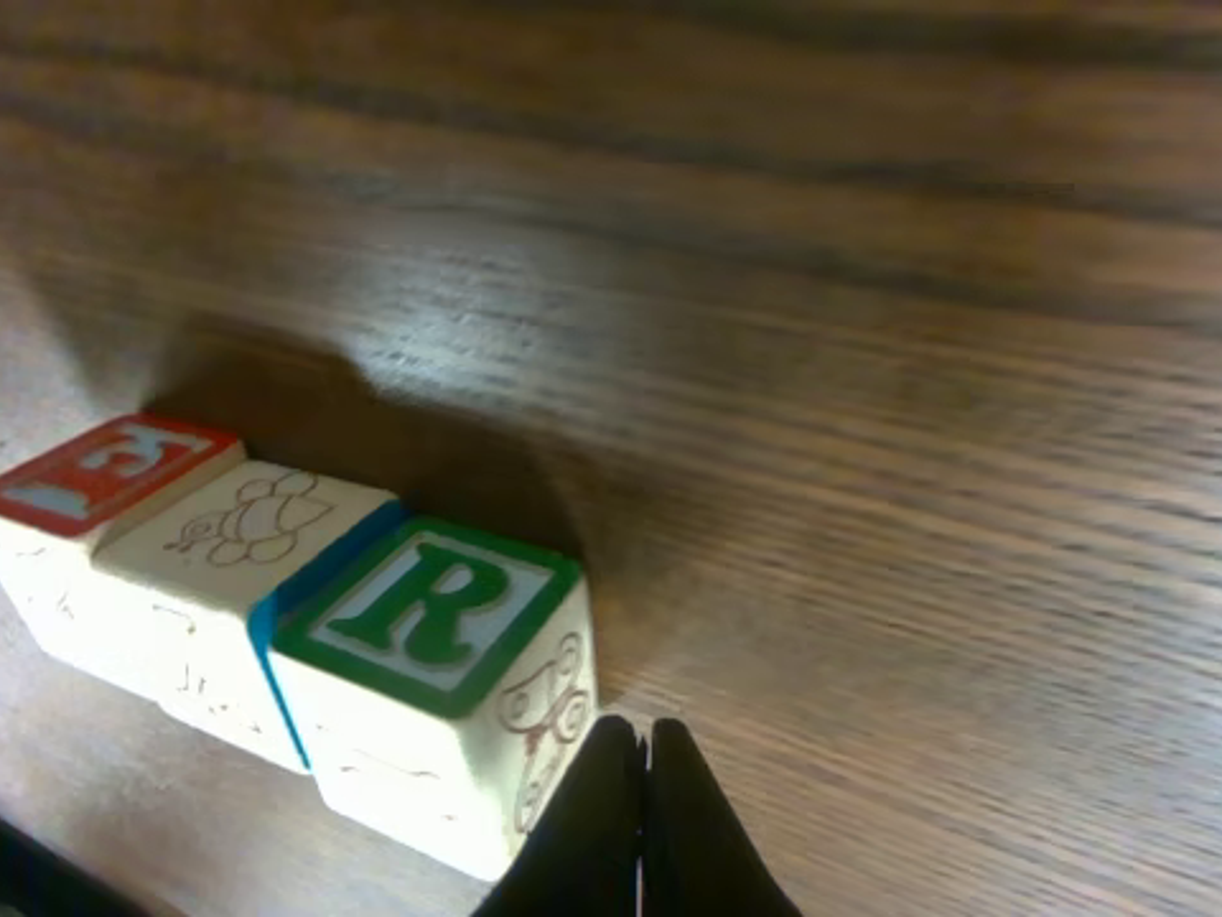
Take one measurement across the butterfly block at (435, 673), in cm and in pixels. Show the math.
Real size ≈ 4.1 cm
Edge pixels: (365, 824), (499, 539)
Size in pixels = √((499 - 365)² + (824 - 539)²) = 315 px
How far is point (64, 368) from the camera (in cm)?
15.0
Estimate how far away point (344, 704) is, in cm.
9.7
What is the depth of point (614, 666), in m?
0.119
